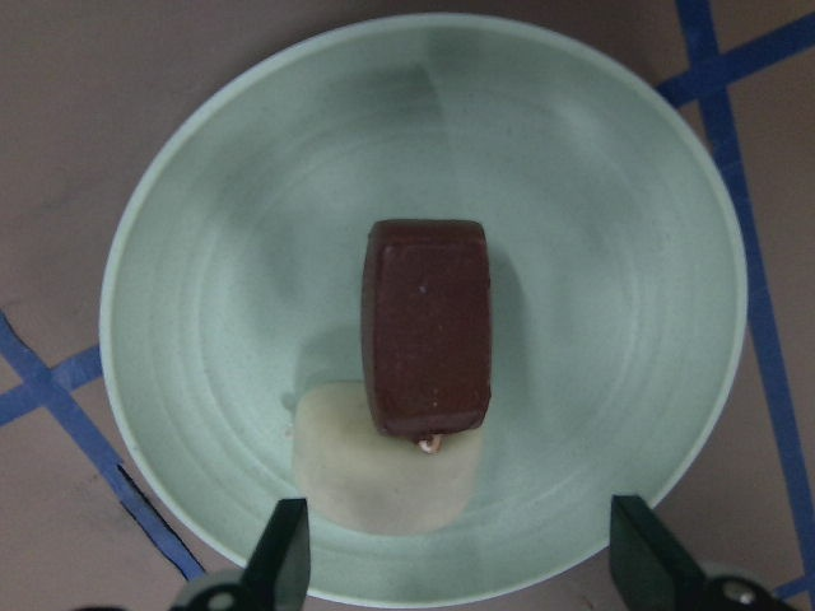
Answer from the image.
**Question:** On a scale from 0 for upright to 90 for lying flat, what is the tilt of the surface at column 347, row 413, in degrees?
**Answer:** 18

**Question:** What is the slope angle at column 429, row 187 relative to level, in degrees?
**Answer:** 1

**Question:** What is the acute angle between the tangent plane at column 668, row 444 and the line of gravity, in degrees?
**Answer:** 40

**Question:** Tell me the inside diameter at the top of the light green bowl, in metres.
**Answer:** 0.191

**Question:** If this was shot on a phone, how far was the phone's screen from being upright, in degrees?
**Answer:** 68

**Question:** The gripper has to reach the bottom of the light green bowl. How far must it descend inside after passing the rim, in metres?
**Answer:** 0.024

